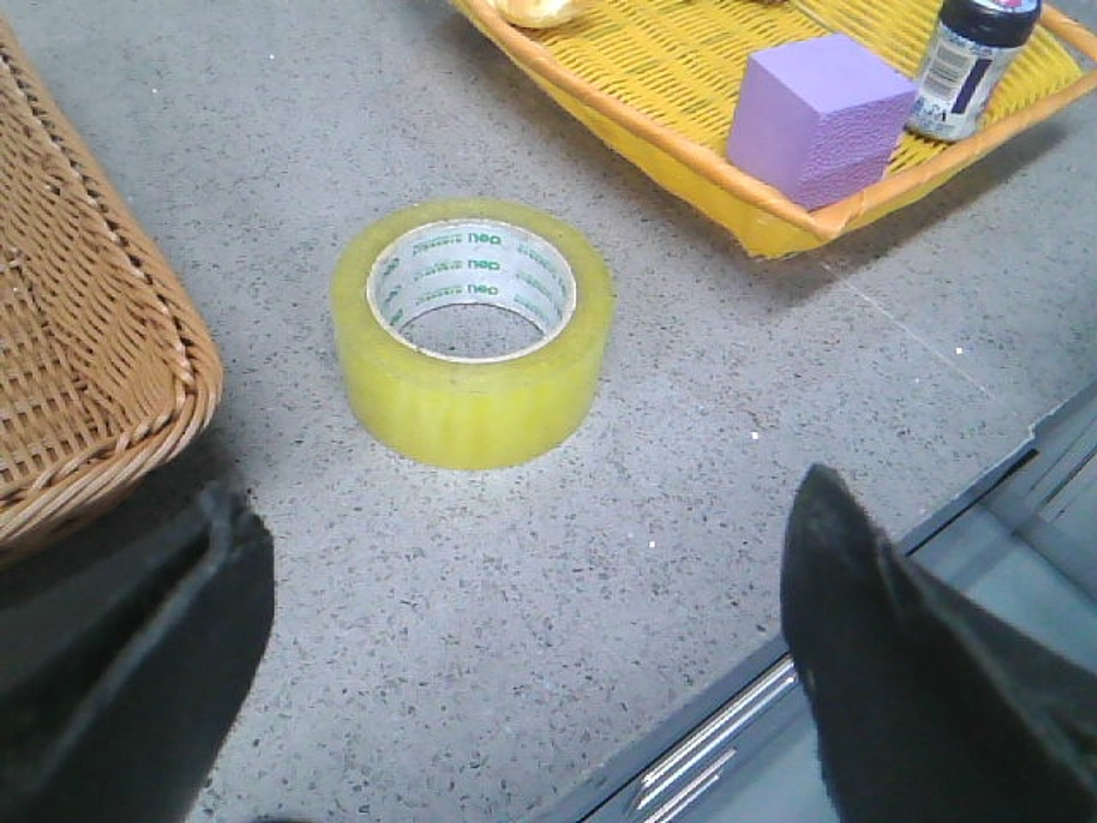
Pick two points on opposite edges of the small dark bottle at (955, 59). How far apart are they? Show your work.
Real span ≈ 4.1 cm
Edges: (928, 50), (1002, 75)
Span in pixels = √((1002 - 928)² + (75 - 50)²) = 78 px
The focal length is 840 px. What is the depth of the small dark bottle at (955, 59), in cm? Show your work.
Distance from the camera = focal length · real span / span in pixels = 840 · 4.1 / 78 = 44.2 cm
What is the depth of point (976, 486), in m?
0.35
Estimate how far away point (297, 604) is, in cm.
28.9
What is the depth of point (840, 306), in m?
0.41
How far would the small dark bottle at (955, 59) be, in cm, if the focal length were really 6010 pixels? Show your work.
Distance from the camera = focal length · real span / span in pixels = 6010 · 4.1 / 78 = 315.9 cm
